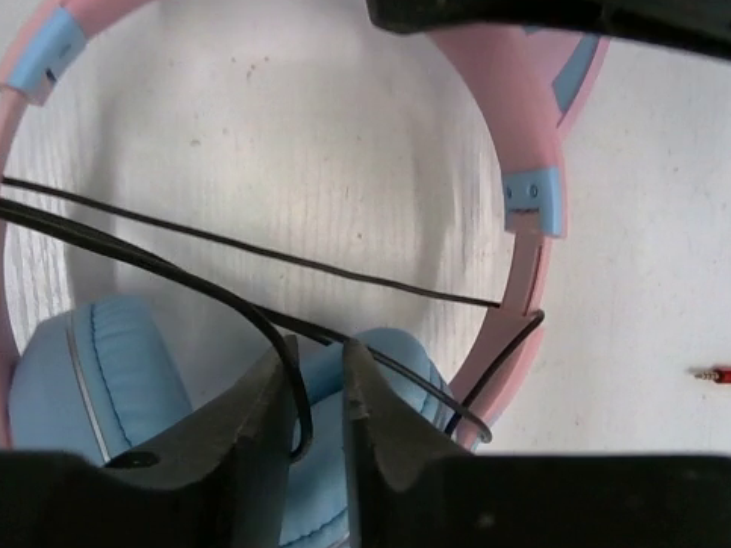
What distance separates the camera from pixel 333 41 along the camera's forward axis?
0.23m

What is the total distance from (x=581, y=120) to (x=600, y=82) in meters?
0.02

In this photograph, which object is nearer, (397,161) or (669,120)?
(397,161)

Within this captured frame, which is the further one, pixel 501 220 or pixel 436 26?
pixel 501 220

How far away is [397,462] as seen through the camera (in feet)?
0.24

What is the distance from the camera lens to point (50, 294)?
0.698 ft

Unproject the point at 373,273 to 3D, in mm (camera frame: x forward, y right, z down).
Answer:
(241, 3, 0)

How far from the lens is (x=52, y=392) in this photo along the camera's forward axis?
14.0cm

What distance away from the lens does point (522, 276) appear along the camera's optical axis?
20.5cm

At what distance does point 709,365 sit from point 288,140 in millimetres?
223

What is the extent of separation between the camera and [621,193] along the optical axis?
0.27 meters

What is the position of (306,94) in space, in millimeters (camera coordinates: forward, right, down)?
(229, -23, -69)

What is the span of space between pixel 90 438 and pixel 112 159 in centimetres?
11.6

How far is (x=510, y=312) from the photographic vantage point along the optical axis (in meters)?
0.21

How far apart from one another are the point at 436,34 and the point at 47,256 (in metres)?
0.16

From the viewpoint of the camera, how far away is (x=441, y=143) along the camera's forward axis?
24.3cm

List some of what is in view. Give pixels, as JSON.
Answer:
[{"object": "thin dark cable", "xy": [241, 245]}]

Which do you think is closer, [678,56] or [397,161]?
[397,161]
